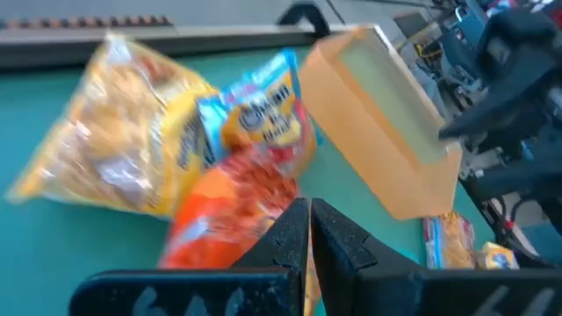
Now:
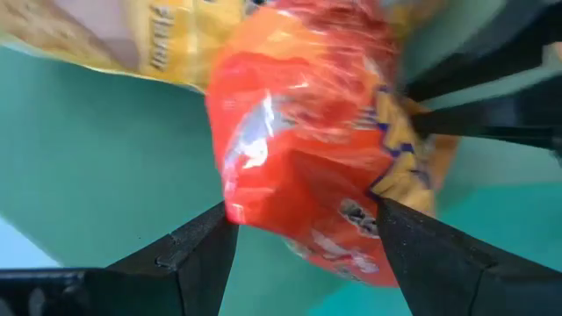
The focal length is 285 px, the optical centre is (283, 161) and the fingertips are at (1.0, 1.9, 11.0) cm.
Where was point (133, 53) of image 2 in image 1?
[140, 198]
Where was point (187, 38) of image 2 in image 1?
[172, 189]
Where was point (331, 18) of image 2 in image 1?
[246, 176]
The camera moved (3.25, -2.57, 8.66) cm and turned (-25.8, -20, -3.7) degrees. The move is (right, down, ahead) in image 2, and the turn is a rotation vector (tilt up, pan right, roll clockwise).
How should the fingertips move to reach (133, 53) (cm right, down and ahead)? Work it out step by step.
Same point in image 1: (140, 198)
Lens distortion: small
Without the rotation = (140, 198) rotated by (25.8, 20, 3.7) degrees = (249, 62)
Parallax in x = 249 − 133 = 116 px
Pixels from centre = 249 − 283 = -34 px
Depth = (focal length × move right − pixels from centre × move ahead) ÷ parallax = (285 × 3.25 − (-34) × 8.66) ÷ 116 = (926.25 − (-294.44)) ÷ 116 = 1220.69 ÷ 116 = 10.5 cm
Right of the camera = (x − centre x) × depth ÷ focal length = (133 − 283) × 10.5 ÷ 285 = -5.5 cm
Down from the camera = (y − centre y) × depth ÷ focal length = (53 − 161) × 10.5 ÷ 285 = -4.0 cm
From the fingertips = (right, down, depth) − fingertips = (-5.5, -4.0, 10.5) − (1.0, 1.9, 11.0) = (-6.5, -5.9, -0.5) cm
Between the fingers? no
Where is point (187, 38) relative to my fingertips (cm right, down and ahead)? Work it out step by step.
Same point in image 1: (172, 189)
Lens distortion: small
Without the rotation = (172, 189) rotated by (25.8, 20, 3.7) degrees = (277, 53)
Parallax in x = 277 − 187 = 90 px
Pixels from centre = 277 − 283 = -6 px
Depth = (focal length × move right − pixels from centre × move ahead) ÷ parallax = (285 × 3.25 − (-6) × 8.66) ÷ 90 = (926.25 − (-51.96)) ÷ 90 = 978.21 ÷ 90 = 10.9 cm
Right of the camera = (x − centre x) × depth ÷ focal length = (187 − 283) × 10.9 ÷ 285 = -3.7 cm
Down from the camera = (y − centre y) × depth ÷ focal length = (38 − 161) × 10.9 ÷ 285 = -4.7 cm
From the fingertips = (right, down, depth) − fingertips = (-3.7, -4.7, 10.9) − (1.0, 1.9, 11.0) = (-4.7, -6.6, -0.1) cm
Between the fingers? no
